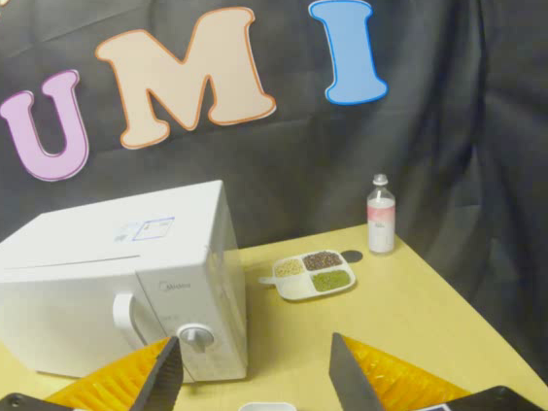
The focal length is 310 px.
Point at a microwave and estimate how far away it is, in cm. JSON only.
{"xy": [112, 276], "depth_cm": 30.5}
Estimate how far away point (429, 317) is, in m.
0.423
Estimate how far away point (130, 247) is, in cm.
35.0
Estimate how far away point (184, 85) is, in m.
0.629
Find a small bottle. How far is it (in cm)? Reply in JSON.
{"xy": [380, 203], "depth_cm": 60.0}
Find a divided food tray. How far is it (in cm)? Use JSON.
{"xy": [315, 274], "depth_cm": 60.8}
